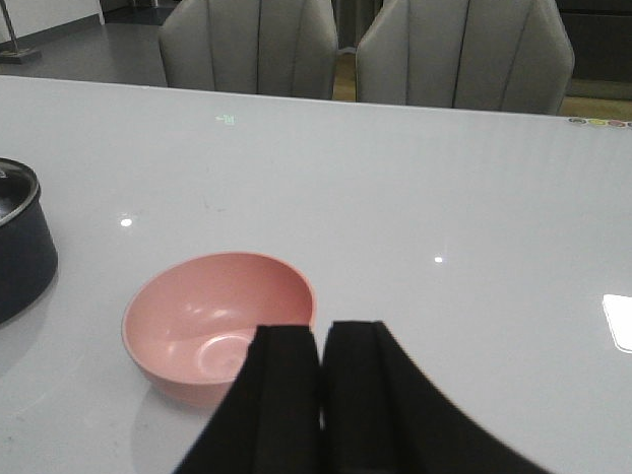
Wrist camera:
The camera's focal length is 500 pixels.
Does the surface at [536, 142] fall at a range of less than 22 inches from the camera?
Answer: No
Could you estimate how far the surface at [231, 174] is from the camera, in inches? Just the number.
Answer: 25.4
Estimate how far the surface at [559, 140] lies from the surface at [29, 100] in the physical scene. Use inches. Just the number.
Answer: 34.1
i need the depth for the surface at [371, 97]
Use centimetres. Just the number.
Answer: 115.0
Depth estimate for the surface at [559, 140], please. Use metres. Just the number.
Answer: 0.721
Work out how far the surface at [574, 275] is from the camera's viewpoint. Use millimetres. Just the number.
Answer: 476
